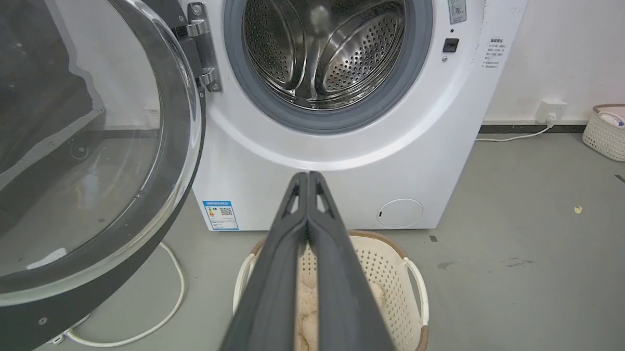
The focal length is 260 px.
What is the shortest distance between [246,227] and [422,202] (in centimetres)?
44.8

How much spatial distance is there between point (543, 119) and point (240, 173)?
1.252 meters

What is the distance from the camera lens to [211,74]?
43.2cm

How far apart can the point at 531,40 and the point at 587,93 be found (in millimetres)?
405

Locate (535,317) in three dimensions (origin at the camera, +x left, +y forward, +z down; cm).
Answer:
(-47.7, 52.4, 30.5)

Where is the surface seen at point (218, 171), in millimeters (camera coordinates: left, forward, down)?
(205, 553, -9)

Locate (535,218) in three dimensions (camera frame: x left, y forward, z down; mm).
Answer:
(-661, 729, 130)

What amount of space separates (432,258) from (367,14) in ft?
2.229

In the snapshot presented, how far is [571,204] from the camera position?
0.764 meters

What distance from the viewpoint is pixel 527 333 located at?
50.2 centimetres

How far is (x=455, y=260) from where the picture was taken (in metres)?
0.638

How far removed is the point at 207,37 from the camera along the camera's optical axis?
0.398 metres

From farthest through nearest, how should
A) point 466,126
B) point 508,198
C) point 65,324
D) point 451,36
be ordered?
point 508,198
point 466,126
point 451,36
point 65,324

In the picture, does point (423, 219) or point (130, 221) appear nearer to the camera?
point (130, 221)

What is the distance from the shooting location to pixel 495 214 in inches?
29.51

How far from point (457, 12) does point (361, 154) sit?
0.970 ft

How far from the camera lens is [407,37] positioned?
414 millimetres

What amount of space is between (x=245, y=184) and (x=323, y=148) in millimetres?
195

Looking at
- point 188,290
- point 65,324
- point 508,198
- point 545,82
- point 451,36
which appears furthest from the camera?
point 545,82

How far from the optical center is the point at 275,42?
71.2 cm

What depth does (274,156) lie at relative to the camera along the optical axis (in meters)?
0.539

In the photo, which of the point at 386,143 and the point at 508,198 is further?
the point at 508,198
